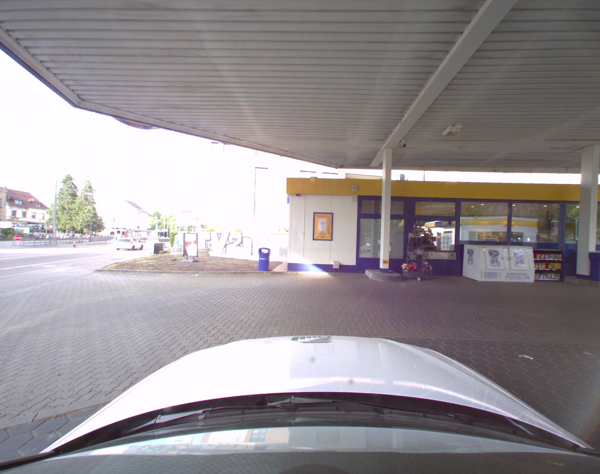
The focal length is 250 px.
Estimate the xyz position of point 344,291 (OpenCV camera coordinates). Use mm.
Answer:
(1200, 1453, 6535)

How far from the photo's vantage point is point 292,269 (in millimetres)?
9418

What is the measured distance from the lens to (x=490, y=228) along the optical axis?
44.2ft

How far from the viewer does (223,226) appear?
1552 inches

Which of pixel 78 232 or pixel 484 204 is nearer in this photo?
pixel 484 204

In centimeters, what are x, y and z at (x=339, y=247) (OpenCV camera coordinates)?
(151, 41, 927)

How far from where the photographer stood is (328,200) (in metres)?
9.35

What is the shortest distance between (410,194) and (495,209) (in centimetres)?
553

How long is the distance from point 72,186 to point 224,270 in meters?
81.6

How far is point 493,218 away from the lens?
13.7 meters

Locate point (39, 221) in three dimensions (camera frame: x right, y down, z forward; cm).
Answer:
(-7380, -417, 7229)

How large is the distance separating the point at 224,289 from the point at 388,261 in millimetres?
5553

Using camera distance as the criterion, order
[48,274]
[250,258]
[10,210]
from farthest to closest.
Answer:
1. [10,210]
2. [250,258]
3. [48,274]

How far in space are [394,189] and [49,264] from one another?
1926 centimetres

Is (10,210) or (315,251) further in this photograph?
(10,210)

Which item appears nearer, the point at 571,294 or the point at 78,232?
the point at 571,294

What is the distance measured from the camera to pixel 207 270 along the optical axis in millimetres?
10173

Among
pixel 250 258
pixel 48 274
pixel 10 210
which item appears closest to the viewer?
pixel 48 274

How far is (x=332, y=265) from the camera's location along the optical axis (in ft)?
30.6

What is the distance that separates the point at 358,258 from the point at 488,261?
430 centimetres

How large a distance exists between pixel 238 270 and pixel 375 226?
5.71 metres

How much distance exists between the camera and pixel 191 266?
1101 centimetres

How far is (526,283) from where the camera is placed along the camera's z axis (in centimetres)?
777
